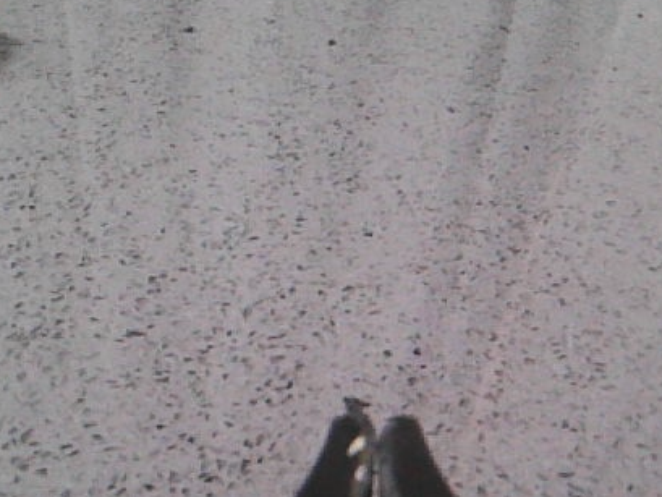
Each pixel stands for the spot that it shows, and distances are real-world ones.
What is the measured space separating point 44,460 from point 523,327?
120 millimetres

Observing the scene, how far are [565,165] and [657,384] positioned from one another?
10.7 centimetres

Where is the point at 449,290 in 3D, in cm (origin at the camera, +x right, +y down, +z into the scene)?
(3.3, 1.2, 21.9)

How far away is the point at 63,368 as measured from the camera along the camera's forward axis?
0.184 metres

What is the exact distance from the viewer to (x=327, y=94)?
310 mm

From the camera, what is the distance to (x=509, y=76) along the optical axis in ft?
1.119

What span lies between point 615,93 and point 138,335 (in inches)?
9.42

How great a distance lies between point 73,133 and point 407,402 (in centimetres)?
15.1

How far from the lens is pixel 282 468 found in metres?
0.166

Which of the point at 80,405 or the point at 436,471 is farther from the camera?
the point at 80,405

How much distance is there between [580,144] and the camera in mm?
297

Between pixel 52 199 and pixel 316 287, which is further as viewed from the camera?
pixel 52 199

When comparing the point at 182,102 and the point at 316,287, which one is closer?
the point at 316,287

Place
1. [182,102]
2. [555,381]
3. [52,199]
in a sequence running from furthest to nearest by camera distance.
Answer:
1. [182,102]
2. [52,199]
3. [555,381]

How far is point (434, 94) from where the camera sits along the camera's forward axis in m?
0.320

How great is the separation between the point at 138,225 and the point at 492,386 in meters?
0.110

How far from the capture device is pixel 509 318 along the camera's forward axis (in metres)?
0.212

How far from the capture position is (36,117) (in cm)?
27.4

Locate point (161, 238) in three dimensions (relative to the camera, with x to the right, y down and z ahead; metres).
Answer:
(-0.048, -0.003, 0.226)

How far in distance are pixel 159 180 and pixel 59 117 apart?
0.051 m

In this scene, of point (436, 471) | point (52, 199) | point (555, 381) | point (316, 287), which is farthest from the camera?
point (52, 199)

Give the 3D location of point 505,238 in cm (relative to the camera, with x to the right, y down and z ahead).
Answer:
(5.4, -0.3, 24.2)

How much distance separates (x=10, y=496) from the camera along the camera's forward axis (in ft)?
0.514
